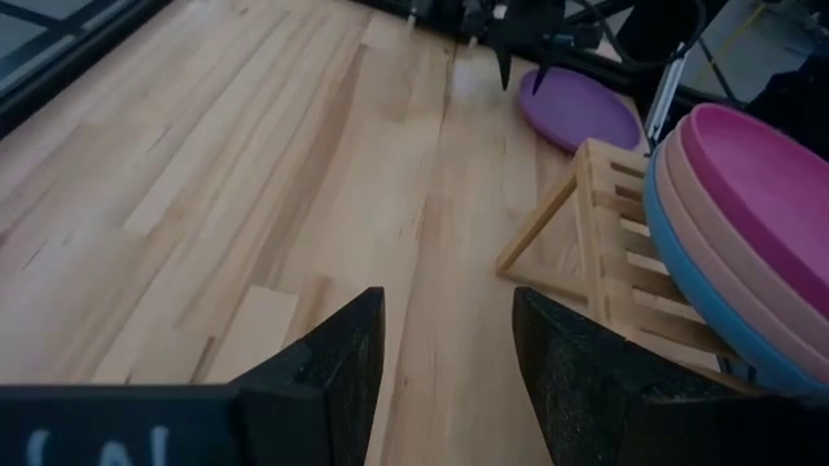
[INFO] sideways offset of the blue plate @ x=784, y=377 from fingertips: right by 0.152 m
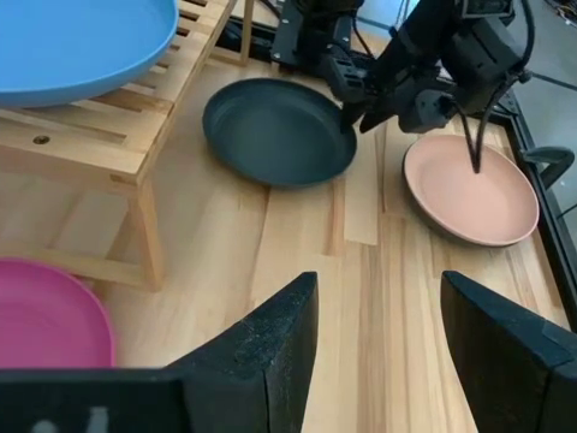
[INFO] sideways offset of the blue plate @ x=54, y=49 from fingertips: left by 0.208 m
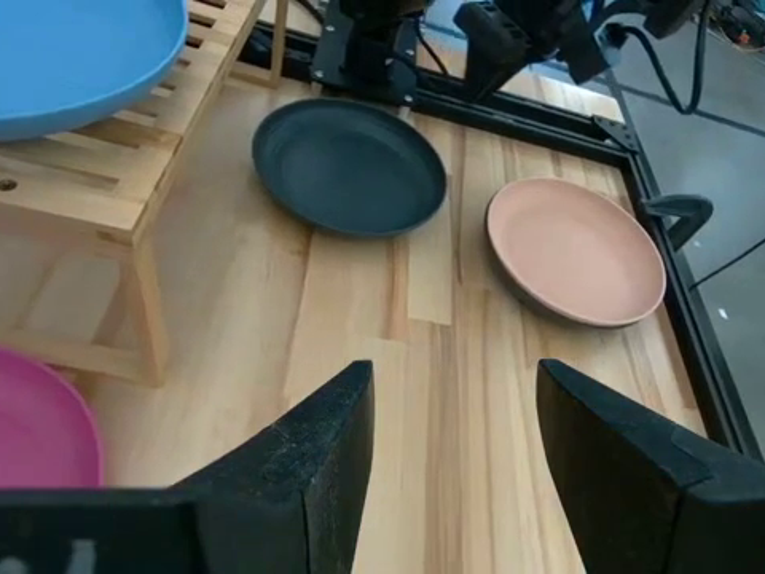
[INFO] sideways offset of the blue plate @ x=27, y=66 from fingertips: left by 0.207 m
